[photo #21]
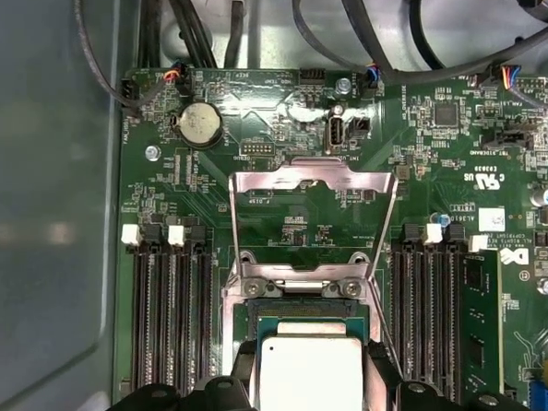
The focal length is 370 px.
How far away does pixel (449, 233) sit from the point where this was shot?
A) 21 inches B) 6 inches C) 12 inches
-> B) 6 inches
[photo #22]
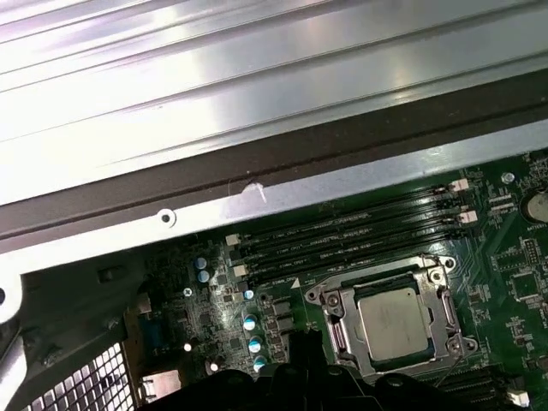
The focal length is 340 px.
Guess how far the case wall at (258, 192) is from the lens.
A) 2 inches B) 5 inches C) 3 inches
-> C) 3 inches
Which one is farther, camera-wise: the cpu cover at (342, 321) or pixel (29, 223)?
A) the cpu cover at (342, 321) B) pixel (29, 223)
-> A) the cpu cover at (342, 321)
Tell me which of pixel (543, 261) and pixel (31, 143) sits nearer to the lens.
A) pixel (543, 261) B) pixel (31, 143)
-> A) pixel (543, 261)
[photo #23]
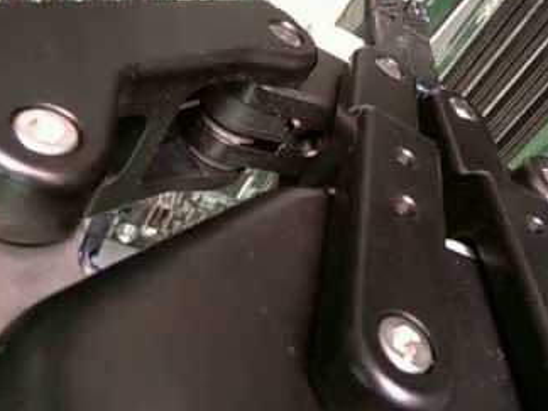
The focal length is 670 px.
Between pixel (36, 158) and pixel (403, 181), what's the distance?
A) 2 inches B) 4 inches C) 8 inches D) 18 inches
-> A) 2 inches
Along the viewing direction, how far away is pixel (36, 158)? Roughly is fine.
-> 3 inches
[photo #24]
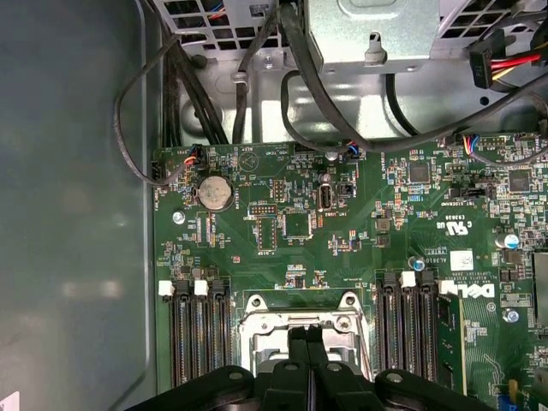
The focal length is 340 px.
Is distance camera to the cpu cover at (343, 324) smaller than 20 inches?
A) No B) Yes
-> B) Yes
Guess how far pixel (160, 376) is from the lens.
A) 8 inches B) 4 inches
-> A) 8 inches
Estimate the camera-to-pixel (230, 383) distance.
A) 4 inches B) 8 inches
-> A) 4 inches
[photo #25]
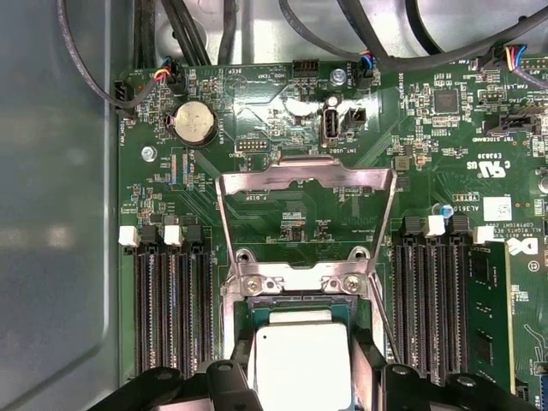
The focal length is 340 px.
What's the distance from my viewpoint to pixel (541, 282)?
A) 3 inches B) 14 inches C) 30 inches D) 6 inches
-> D) 6 inches
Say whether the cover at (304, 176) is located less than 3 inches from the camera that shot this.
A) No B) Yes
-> A) No
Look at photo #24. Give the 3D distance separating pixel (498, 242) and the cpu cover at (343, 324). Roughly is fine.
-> 4 inches
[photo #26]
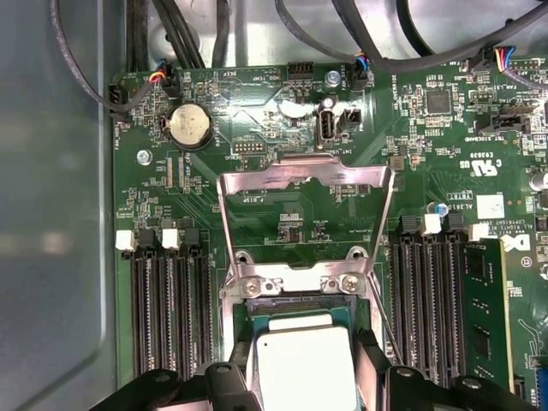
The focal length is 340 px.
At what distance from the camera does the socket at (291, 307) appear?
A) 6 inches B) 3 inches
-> A) 6 inches
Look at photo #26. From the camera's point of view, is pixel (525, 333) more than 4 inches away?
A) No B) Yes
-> B) Yes
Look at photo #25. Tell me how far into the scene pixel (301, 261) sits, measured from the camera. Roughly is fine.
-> 6 inches
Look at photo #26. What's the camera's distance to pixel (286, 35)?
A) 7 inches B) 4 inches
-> A) 7 inches
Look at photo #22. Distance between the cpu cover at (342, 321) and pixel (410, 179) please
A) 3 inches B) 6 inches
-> B) 6 inches
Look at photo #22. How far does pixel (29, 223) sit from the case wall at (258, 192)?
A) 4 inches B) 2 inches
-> B) 2 inches
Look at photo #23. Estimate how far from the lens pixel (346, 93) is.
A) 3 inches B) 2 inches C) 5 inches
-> C) 5 inches
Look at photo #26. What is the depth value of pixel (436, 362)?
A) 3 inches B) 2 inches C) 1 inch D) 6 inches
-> D) 6 inches
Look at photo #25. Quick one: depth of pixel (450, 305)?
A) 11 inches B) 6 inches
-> B) 6 inches
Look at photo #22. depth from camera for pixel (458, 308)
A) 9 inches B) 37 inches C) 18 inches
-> A) 9 inches
